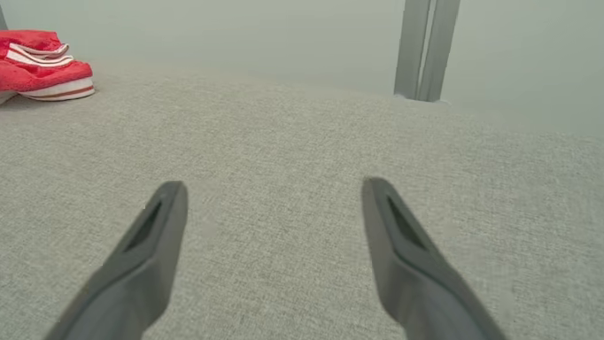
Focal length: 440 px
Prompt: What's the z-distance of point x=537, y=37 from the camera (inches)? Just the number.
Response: 25

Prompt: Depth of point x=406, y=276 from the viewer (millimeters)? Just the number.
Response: 83

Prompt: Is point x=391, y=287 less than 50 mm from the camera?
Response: No.

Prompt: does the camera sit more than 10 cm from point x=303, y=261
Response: Yes.

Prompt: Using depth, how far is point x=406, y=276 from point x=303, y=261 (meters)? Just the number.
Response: 0.17

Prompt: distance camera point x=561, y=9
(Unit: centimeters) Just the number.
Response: 61

